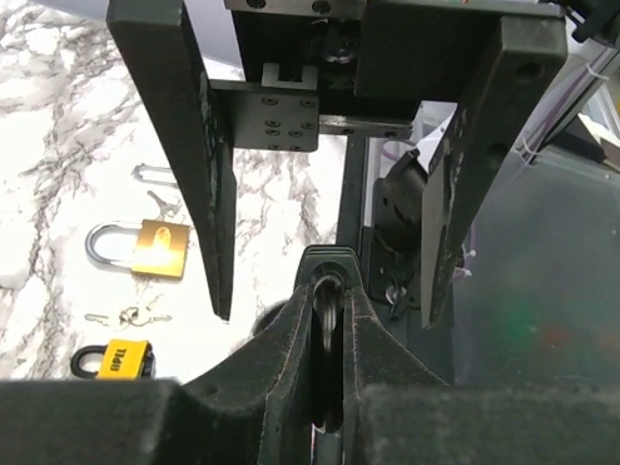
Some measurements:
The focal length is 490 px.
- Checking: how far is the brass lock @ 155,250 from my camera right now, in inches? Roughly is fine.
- 21 inches.
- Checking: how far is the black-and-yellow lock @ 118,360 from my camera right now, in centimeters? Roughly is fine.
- Estimated at 43 centimeters.
